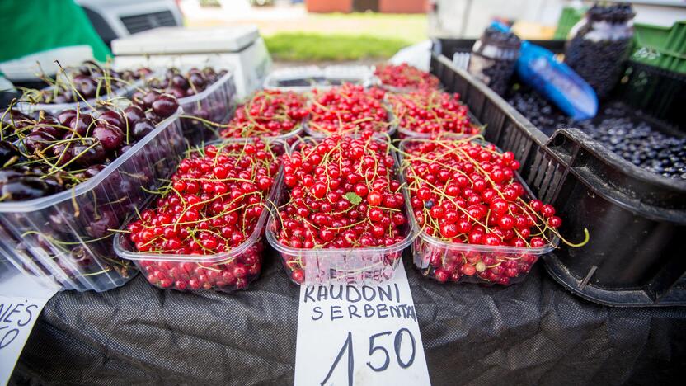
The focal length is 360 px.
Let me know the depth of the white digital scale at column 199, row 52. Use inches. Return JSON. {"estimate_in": 28.1}
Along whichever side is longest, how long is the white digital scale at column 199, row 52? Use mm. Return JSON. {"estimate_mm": 317}
